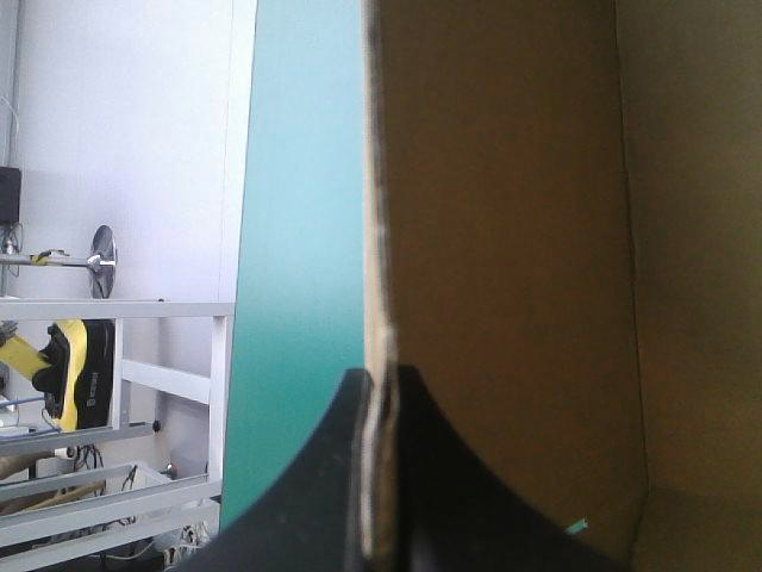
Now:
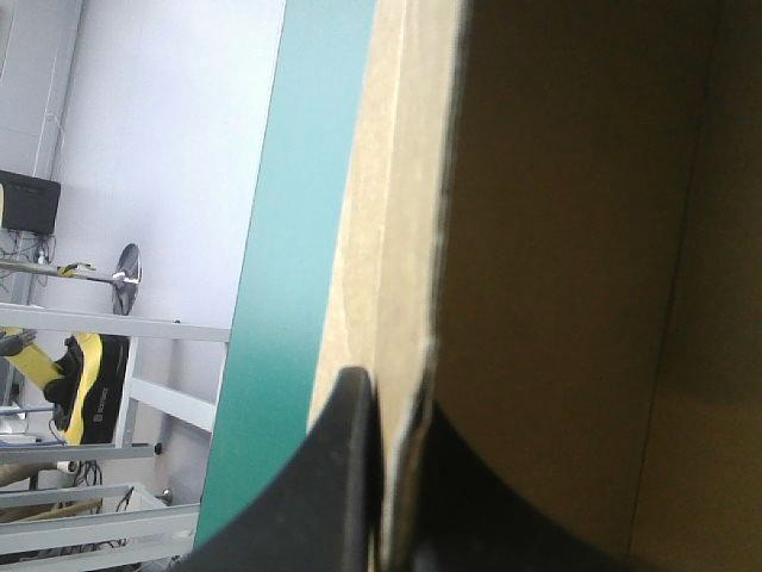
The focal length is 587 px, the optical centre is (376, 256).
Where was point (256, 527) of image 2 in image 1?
on the gripper
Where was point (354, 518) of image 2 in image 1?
on the gripper
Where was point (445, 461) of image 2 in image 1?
on the gripper
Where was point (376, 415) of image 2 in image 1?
on the gripper
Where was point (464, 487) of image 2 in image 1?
on the gripper
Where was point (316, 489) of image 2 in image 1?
on the gripper
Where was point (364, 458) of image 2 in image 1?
on the gripper
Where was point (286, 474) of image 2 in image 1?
on the gripper
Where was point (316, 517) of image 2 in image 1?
on the gripper
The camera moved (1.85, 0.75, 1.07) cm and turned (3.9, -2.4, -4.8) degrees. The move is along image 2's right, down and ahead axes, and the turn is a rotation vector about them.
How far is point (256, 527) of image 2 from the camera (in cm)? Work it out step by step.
Match in image 1: it moves with the camera, so can't triangulate
Depth by eye ≈ 6.7 cm
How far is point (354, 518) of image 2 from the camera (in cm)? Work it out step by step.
Match in image 1: it moves with the camera, so can't triangulate
Depth by eye ≈ 6.8 cm
